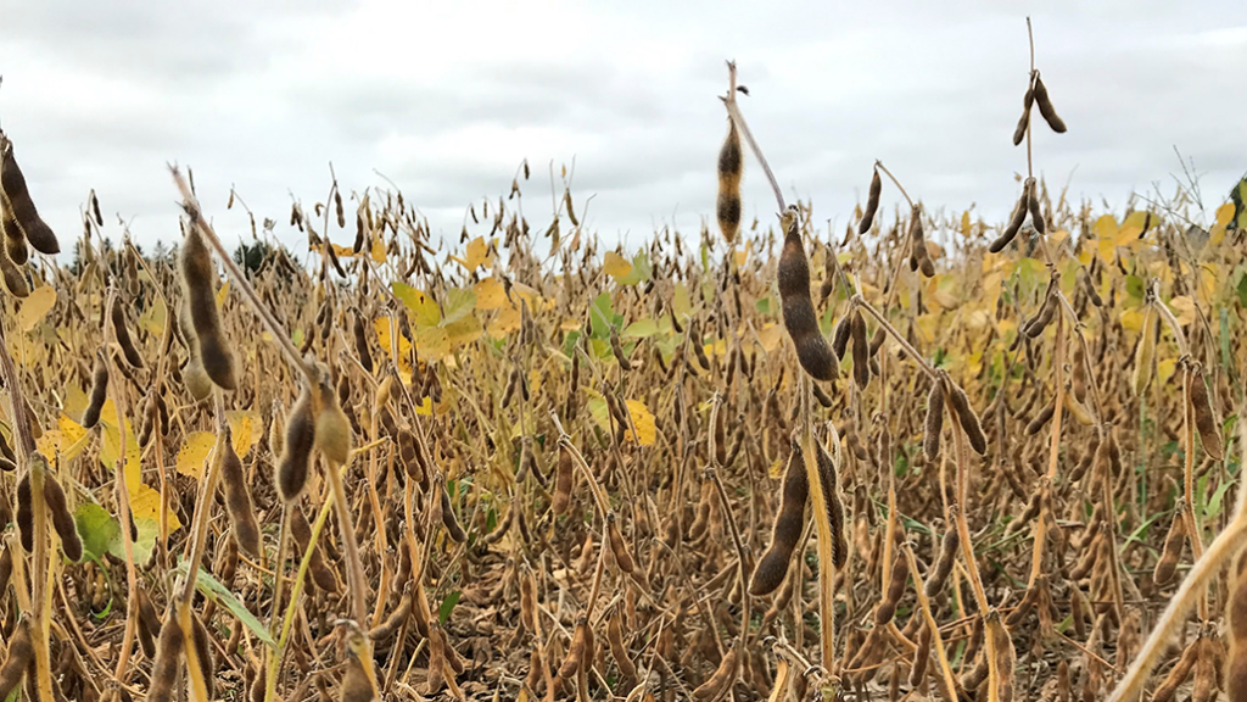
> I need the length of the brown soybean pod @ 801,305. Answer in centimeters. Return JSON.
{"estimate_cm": 4.9}
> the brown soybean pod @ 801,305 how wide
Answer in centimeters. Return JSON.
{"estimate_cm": 0.9}
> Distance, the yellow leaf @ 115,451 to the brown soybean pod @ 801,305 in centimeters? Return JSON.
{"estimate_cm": 35.4}
